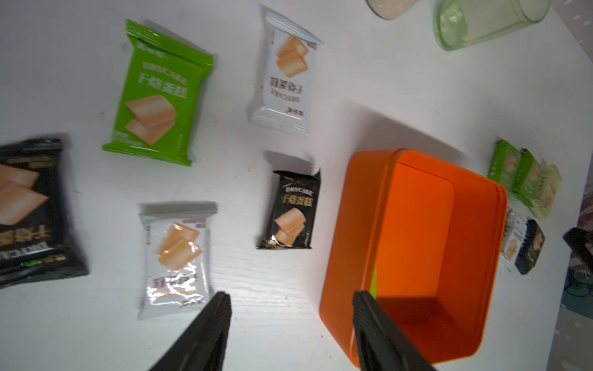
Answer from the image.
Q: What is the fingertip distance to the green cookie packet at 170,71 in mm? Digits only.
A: 158
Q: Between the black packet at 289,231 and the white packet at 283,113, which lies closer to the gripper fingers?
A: black packet
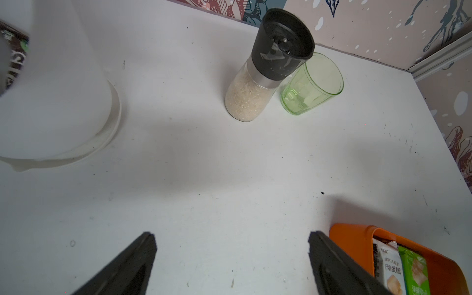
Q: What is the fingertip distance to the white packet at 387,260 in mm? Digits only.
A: 263
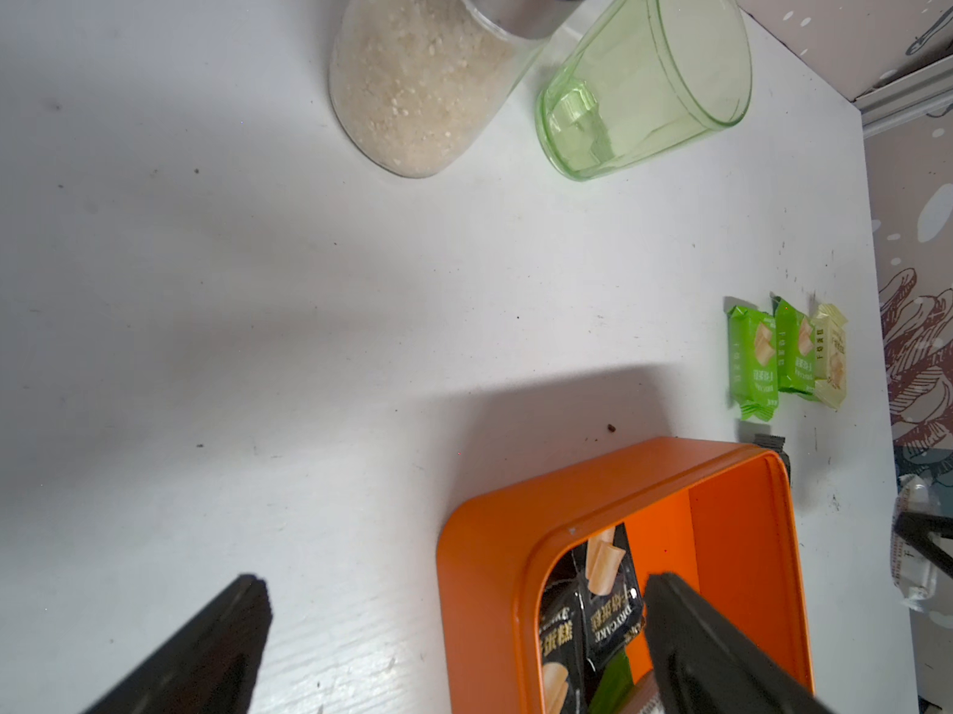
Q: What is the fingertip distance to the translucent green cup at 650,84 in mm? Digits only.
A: 188
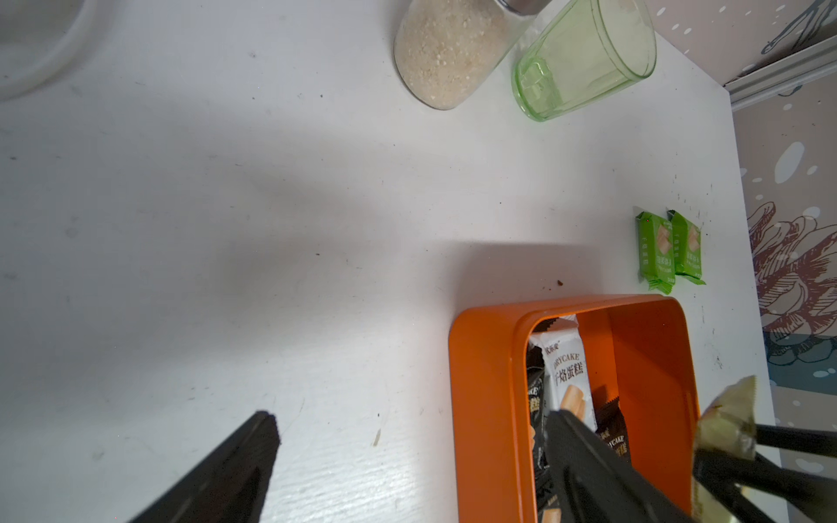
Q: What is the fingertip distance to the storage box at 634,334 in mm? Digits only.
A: 254
